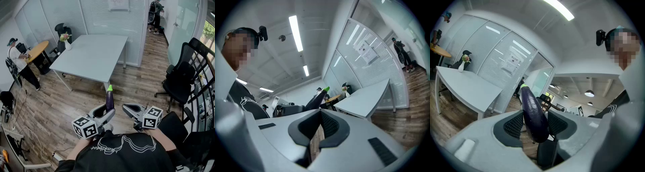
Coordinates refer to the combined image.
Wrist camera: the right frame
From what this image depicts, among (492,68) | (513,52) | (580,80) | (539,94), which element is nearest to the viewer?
(492,68)

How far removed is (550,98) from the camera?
1523mm

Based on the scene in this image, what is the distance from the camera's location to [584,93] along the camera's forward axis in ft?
15.196

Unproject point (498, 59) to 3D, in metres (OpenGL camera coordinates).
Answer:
(-1.044, 0.681, -1.086)

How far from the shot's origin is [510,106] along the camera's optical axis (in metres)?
2.033

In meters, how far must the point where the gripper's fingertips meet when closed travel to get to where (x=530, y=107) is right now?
0.024

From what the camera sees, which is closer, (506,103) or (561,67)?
(506,103)

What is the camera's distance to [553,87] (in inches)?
199.64

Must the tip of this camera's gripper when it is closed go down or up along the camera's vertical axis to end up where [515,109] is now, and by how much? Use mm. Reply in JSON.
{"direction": "down", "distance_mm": 1046}

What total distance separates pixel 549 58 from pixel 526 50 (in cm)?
97.9

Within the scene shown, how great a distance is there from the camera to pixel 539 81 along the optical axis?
7.557 feet

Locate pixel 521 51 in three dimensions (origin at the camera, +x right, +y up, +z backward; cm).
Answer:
(-46.8, 102.1, -135.6)

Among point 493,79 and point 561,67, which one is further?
point 561,67

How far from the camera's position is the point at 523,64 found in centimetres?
143.6

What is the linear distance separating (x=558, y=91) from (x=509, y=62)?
4912 mm

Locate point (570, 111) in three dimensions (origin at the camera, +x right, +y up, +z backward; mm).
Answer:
(144, -112, -184)

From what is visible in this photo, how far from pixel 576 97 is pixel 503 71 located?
730.4 centimetres

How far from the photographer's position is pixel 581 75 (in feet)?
4.305

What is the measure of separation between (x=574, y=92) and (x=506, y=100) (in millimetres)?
7208

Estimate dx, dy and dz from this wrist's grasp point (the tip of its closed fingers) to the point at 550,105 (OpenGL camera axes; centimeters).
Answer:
(40.5, -59.7, -138.1)

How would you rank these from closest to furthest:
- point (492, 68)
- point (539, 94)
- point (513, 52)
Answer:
point (492, 68) < point (513, 52) < point (539, 94)

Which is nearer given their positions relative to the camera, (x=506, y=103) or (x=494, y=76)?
(x=494, y=76)

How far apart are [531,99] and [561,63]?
2.571 m

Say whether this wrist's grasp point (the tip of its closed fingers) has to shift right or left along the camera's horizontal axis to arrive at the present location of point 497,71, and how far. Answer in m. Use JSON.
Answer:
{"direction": "left", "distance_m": 1.069}

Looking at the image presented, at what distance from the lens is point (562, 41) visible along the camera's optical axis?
186.0cm

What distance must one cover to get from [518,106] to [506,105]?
1.241 m

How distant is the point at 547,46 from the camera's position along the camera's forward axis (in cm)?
178.3
